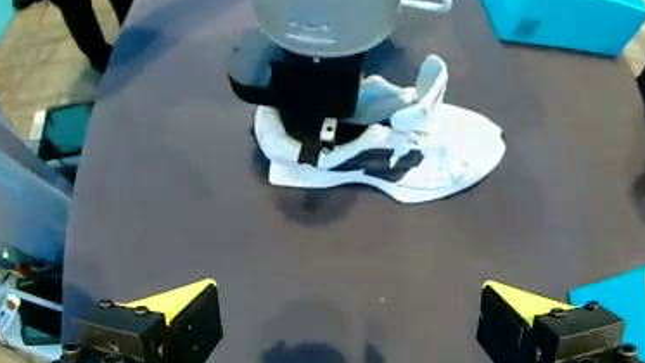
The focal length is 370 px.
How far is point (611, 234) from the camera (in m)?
0.425
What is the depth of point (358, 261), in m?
0.390
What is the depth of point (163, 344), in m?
0.072
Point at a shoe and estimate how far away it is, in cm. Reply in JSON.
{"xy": [436, 149], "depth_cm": 38.2}
